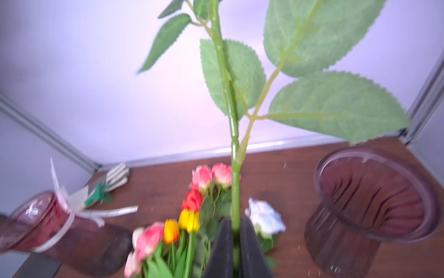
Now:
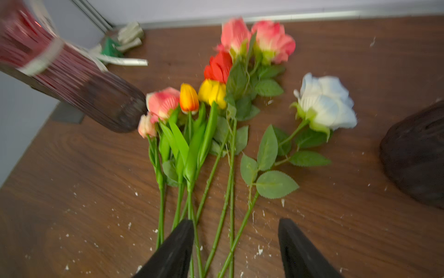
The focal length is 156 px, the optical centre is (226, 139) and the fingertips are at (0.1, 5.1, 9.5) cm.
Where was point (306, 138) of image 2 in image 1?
[261, 244]
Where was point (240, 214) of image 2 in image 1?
out of view
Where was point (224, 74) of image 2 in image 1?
[197, 204]
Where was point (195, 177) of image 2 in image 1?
out of view
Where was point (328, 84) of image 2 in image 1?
[262, 205]
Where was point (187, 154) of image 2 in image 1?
out of view
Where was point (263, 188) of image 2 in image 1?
out of view
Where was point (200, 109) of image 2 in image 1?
[181, 236]
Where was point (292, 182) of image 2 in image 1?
out of view
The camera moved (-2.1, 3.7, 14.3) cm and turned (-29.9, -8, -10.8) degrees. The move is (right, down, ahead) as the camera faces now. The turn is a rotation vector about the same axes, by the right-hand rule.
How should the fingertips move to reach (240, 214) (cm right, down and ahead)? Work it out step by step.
Same point in image 1: out of view, so can't triangulate
Depth by eye ≈ 23.7 cm
Right of the camera ≈ 2.1 cm
Down from the camera ≈ 10.7 cm
Offset = (right, down, depth) - fingertips = (2.1, 10.7, 23.7) - (0.1, 5.1, 9.5) = (2.0, 5.6, 14.2) cm
Between the fingers? no
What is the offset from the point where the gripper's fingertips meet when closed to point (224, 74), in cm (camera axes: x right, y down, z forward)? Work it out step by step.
Same point in image 1: (197, 204)
Lens distortion: small, but non-square pixels can throw off triangulation
Depth by eye ≈ 28.7 cm
Right of the camera ≈ -0.3 cm
Down from the camera ≈ -11.1 cm
Offset = (right, down, depth) - fingertips = (-0.3, -11.1, 28.7) - (0.1, 5.1, 9.5) = (-0.4, -16.2, 19.2) cm
Between the fingers? no
